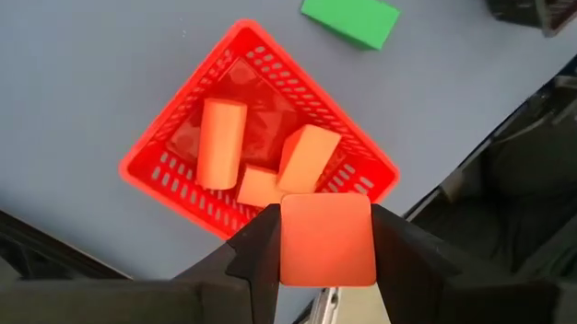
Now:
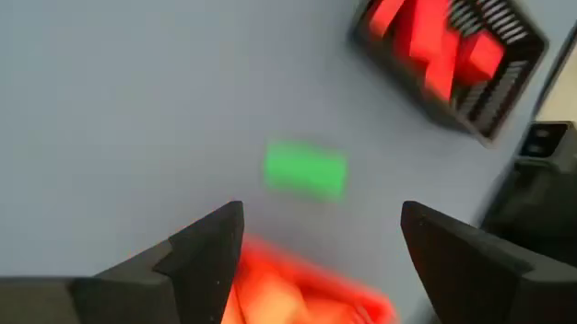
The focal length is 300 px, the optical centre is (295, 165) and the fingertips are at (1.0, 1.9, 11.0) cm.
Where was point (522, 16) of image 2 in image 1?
out of view
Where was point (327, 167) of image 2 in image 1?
[378, 13]
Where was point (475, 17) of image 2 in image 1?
out of view
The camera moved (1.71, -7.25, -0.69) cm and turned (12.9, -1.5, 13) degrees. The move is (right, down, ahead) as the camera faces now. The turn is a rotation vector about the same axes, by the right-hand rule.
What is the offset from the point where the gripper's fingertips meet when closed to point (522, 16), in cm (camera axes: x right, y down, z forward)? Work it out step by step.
Same point in image 1: out of view, so can't triangulate
Depth by eye ~ 24.1 cm
Right of the camera ~ 18.5 cm
Down from the camera ~ -12.2 cm
From the fingertips = (right, down, depth) - fingertips = (18.5, -12.2, 24.1) - (1.0, 1.9, 11.0) = (17.5, -14.1, 13.1) cm
Would closing now pinch that exact spot? no
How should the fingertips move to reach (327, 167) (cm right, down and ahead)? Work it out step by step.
Same point in image 1: (378, 13)
Lens distortion: small
Corrected for the turn = (378, 13) rotated by (-12.9, 1.5, -13) degrees = (353, 75)
Shift in y = 75 - 167 = -92 px
Pixels from centre = 75 - 165 = -90 px
Depth = (focal length * move down - pixels from centre * move ahead) / shift = (300 * (-7.25) - (-90) * (-0.69)) / (-92) = (-2175 - 62.1) / (-92) = -2237.1 / (-92) = 24.3 cm
Right of the camera = (x - centre x) * depth / focal length = (327 - 295) * 24.3 / 300 = 2.6 cm
Down from the camera = (y - centre y) * depth / focal length = (167 - 165) * 24.3 / 300 = 0.2 cm
From the fingertips = (right, down, depth) - fingertips = (2.6, 0.2, 24.3) - (1.0, 1.9, 11.0) = (1.6, -1.7, 13.3) cm
Would closing now pinch that exact spot? no
